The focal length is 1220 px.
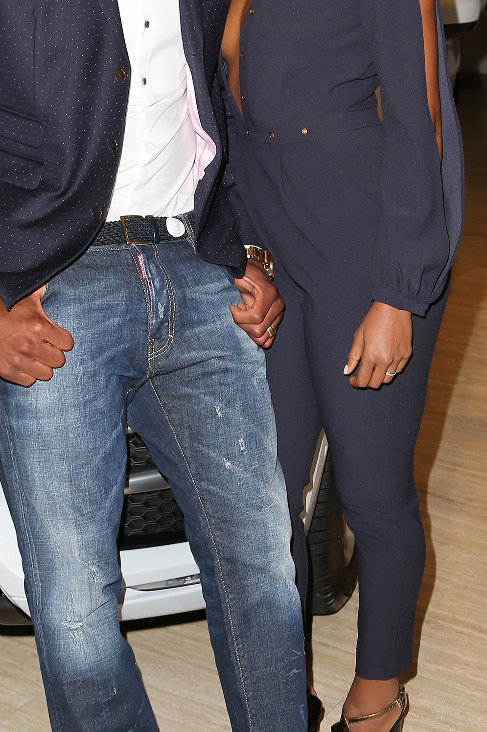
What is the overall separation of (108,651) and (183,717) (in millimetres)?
613

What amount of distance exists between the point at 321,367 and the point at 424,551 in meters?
0.33

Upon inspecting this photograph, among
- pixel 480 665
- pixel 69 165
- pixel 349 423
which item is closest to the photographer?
pixel 69 165

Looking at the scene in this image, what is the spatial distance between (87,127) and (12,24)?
0.46 ft

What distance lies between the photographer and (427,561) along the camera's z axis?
2.45 m

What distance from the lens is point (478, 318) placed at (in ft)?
13.4

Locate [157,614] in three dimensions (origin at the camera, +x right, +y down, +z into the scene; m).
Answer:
(-0.13, 0.37, 1.85)

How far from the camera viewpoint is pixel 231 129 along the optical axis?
63.5 inches

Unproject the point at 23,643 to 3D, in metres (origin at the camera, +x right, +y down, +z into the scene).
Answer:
(-0.39, 0.49, 2.19)

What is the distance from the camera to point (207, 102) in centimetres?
147

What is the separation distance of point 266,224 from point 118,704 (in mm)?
625

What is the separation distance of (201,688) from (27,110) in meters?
1.12

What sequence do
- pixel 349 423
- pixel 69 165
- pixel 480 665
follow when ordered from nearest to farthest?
pixel 69 165
pixel 349 423
pixel 480 665

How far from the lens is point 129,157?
1.42 meters

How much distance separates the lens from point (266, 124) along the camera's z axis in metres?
1.54

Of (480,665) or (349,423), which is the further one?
(480,665)

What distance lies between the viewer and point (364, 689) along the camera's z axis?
181 centimetres

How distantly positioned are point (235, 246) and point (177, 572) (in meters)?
0.53

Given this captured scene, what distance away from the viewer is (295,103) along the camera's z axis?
1.52 metres

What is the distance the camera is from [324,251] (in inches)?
61.3

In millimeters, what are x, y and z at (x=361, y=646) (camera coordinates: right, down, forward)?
(170, 402, 1787)

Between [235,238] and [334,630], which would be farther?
[334,630]
